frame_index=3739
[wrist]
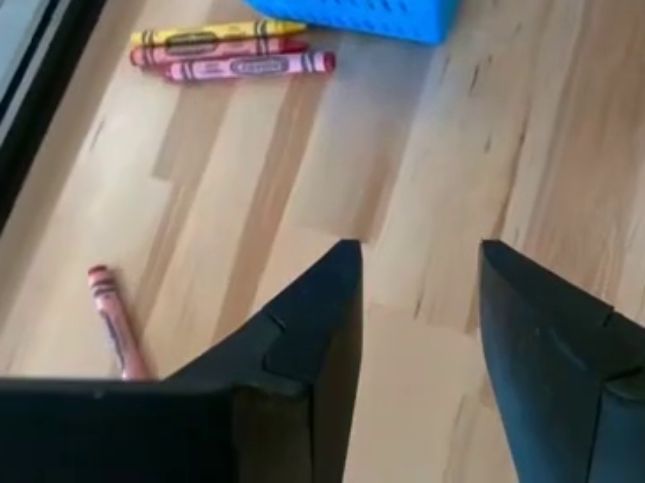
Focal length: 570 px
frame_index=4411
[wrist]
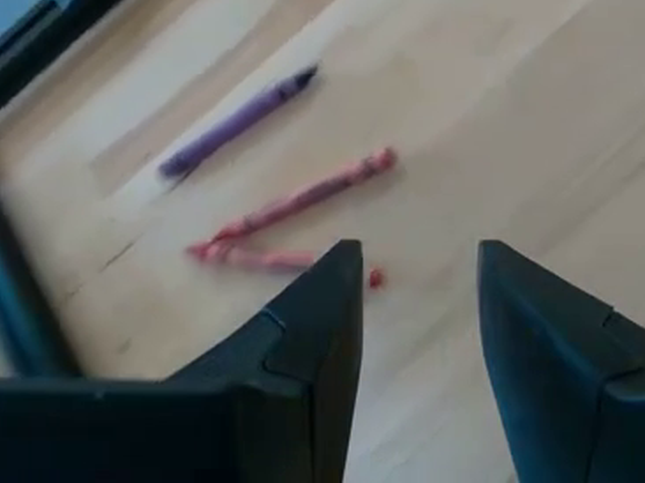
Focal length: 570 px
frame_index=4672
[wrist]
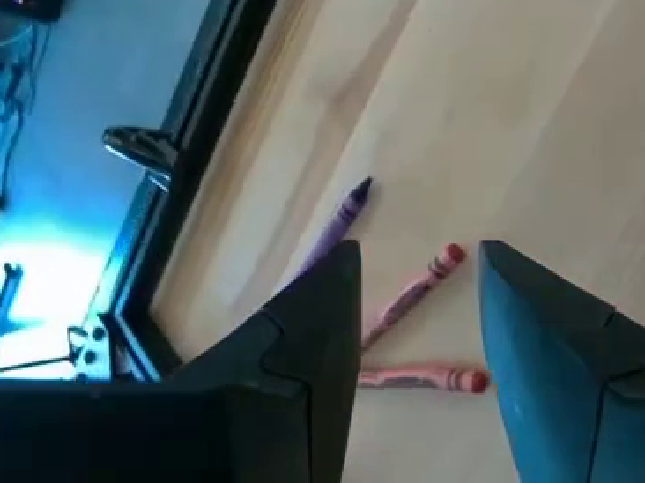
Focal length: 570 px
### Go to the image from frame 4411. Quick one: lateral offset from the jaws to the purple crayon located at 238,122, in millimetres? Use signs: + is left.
76

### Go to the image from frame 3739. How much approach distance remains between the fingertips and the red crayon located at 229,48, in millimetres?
176

